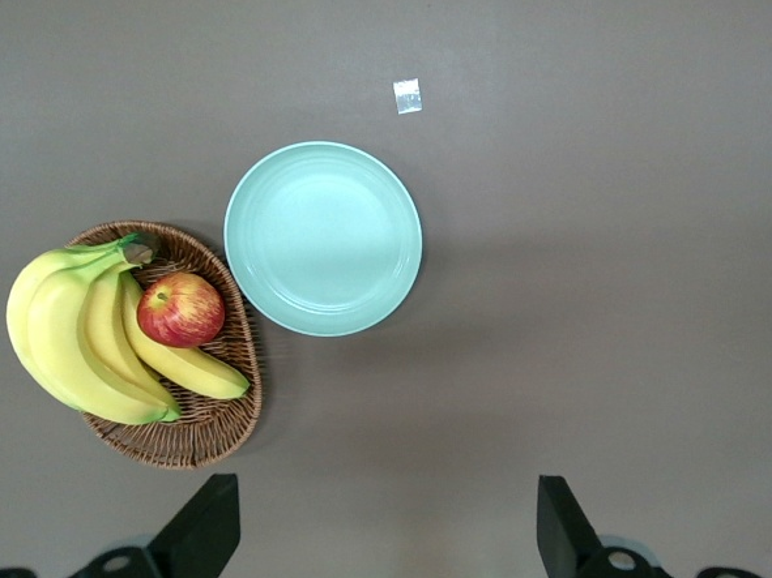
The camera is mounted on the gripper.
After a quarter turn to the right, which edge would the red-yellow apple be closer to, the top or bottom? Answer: Top.
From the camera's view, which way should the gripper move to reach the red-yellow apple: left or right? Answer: Left.
